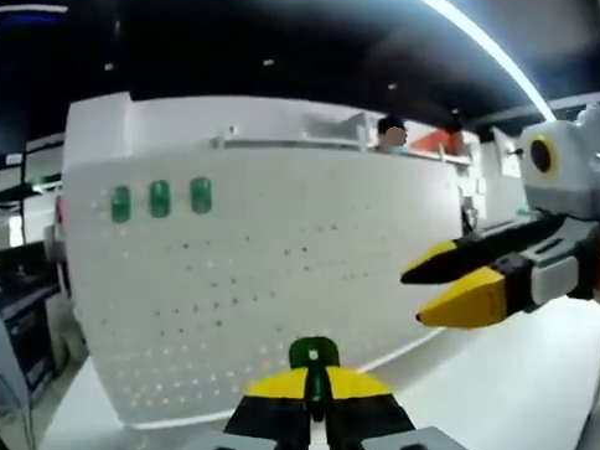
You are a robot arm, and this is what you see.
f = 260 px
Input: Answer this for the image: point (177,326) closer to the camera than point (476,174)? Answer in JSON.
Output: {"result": true}
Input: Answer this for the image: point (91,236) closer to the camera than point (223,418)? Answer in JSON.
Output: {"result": true}
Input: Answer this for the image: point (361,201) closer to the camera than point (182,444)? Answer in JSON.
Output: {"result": false}
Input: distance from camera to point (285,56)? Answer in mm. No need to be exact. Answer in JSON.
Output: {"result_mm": 2242}
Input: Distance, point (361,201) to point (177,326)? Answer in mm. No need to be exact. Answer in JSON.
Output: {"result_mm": 318}
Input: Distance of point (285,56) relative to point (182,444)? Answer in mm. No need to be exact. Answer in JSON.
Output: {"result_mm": 2815}
